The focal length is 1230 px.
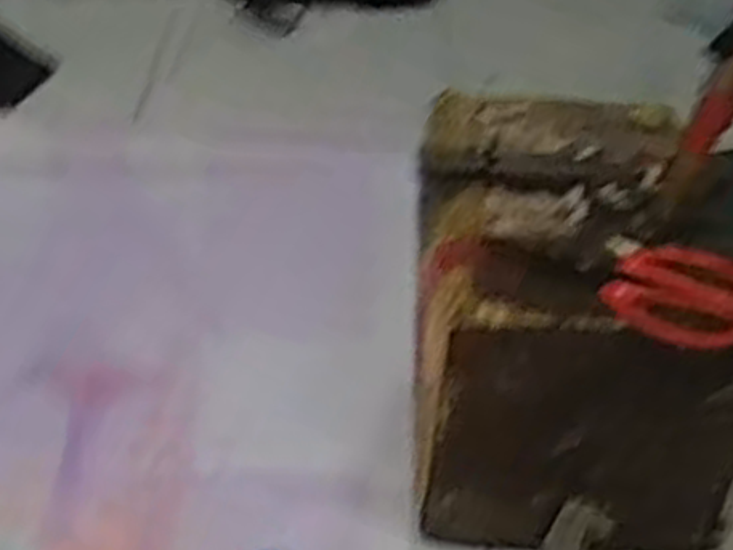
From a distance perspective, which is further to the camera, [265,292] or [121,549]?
[265,292]

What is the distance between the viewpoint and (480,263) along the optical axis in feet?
3.156

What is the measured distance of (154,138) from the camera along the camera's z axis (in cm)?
108.9

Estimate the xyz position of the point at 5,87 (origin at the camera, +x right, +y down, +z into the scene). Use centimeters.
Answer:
(-55.4, -28.8, 185.4)

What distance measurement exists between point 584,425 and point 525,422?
4.5cm

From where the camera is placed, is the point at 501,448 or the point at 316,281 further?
the point at 316,281

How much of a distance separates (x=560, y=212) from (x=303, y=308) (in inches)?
9.49

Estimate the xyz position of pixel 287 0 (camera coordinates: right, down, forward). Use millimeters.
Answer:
(-117, -410, 1827)

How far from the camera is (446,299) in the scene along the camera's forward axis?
3.061ft

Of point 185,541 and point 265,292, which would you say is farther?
point 265,292

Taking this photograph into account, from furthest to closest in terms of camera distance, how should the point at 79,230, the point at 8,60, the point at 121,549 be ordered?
1. the point at 8,60
2. the point at 79,230
3. the point at 121,549

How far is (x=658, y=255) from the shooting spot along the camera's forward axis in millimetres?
937

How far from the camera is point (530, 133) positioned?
110.0cm

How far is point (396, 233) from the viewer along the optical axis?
3.526ft

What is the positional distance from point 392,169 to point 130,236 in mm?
233

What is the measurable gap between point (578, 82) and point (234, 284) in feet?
4.918

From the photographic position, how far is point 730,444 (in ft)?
3.203

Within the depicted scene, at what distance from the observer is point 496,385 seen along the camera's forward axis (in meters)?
0.915

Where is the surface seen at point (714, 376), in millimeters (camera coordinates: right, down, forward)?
(252, 73, 907)

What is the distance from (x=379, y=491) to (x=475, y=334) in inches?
7.87

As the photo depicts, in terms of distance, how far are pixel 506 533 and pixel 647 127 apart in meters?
0.411

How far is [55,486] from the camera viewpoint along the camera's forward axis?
37.33 inches

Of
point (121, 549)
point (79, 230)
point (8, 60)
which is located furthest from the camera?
point (8, 60)
